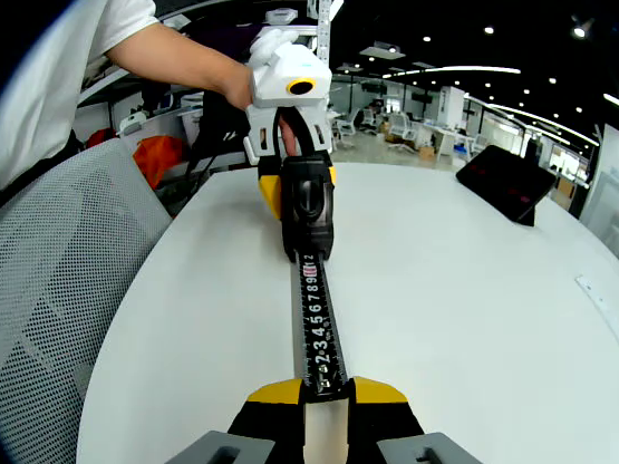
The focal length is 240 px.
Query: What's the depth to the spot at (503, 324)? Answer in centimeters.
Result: 14.0
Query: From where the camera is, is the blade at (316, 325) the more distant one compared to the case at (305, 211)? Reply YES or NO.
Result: NO
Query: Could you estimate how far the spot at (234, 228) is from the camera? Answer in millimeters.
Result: 282
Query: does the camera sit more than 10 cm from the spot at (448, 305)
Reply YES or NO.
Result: YES
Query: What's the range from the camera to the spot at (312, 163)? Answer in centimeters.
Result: 21.6
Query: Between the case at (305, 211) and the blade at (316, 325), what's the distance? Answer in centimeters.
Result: 9.9
